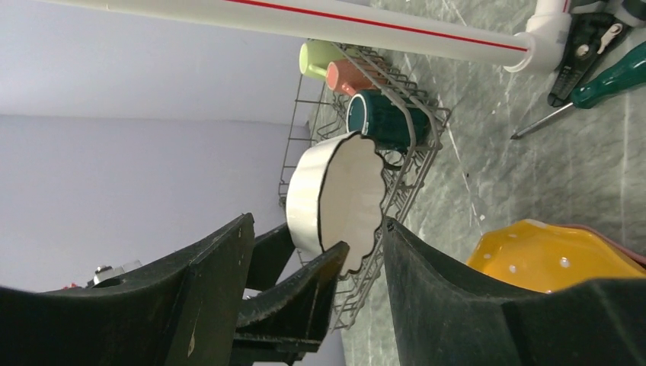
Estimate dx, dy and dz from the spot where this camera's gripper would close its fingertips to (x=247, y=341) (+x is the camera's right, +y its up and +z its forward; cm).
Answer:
(-4.8, -8.7, 6.8)

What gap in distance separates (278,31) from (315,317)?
0.21 meters

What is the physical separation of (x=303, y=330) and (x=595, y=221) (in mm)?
259

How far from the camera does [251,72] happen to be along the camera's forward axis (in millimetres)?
770

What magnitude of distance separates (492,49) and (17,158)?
3.169 feet

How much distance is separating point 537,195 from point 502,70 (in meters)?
0.14

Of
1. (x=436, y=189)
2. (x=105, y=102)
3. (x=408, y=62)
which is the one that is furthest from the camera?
(x=105, y=102)

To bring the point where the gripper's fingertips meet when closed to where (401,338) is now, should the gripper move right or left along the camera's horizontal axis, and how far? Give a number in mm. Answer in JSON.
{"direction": "right", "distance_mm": 29}

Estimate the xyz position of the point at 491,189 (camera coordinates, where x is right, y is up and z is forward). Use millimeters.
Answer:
(186, -9, 376)

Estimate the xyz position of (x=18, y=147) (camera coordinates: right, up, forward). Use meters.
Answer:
(-0.711, 0.078, 0.749)

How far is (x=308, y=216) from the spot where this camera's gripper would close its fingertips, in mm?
121

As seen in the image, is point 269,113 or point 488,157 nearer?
point 488,157

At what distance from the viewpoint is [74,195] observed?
753 mm

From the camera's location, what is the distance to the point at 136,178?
0.81 metres

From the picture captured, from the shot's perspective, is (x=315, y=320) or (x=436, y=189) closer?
(x=315, y=320)

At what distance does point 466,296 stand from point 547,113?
32.5cm

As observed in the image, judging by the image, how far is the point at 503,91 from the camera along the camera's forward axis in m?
0.36

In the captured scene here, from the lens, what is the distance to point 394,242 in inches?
4.58

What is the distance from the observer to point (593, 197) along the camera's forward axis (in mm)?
279

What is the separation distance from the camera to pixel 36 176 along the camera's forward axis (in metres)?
0.74

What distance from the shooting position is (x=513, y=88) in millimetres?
346

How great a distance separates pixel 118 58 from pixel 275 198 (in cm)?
48.1

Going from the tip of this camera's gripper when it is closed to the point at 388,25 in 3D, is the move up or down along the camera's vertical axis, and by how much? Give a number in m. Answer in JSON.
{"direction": "up", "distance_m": 0.125}

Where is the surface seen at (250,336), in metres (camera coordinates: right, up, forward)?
(-0.051, -0.100, 0.213)

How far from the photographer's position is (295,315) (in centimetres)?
24.5

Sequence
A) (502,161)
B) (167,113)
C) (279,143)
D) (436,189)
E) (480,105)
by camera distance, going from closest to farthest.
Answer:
(502,161) → (480,105) → (436,189) → (167,113) → (279,143)
